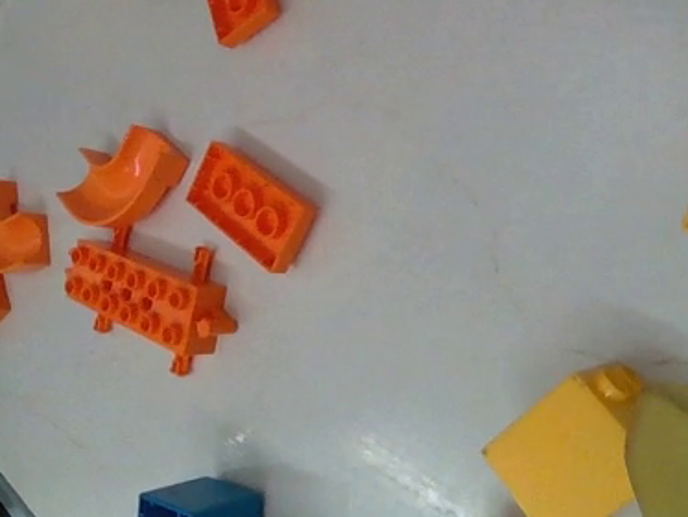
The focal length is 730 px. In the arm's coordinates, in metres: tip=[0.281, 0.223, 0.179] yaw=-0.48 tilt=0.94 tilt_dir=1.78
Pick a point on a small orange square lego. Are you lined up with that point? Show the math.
Small orange square lego: at (246, 6)
Spot straight below the gripper: (616, 358)
Offset right in the image: about -0.146 m
Offset up in the image: about 0.147 m
Image right, in the arm's axes = (cos(yaw), sin(yaw)) = (cos(-0.48), sin(-0.48)) = (0.887, -0.462)
Image up, in the arm's axes = (-sin(yaw), cos(yaw)) = (0.462, 0.887)
Move = offset right * image right + offset up * image up = -0.146 * (0.887, -0.462) + 0.147 * (0.462, 0.887) = (-0.062, 0.198) m
Goal = tip + move = (0.281, 0.223) + (-0.062, 0.198) = (0.219, 0.421) m
Distance to move = sqrt((-0.062)^2 + 0.198^2) = 0.207 m
Lined up (within 0.02 m)? 0.207 >= 0.02, so no
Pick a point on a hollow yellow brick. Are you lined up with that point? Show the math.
Hollow yellow brick: at (561, 458)
Spot straight below the gripper: (616, 358)
Offset right in the image: about -0.011 m
Offset up in the image: about -0.026 m
Image right, in the arm's axes = (cos(yaw), sin(yaw)) = (cos(-0.48), sin(-0.48)) = (0.887, -0.462)
Image up, in the arm's axes = (-sin(yaw), cos(yaw)) = (0.462, 0.887)
Move = offset right * image right + offset up * image up = -0.011 * (0.887, -0.462) + (-0.026) * (0.462, 0.887) = (-0.022, -0.018) m
Goal = tip + move = (0.281, 0.223) + (-0.022, -0.018) = (0.259, 0.205) m
Distance to move = sqrt((-0.022)^2 + (-0.018)^2) = 0.028 m
Lined up (within 0.02 m)? 0.028 >= 0.02, so no
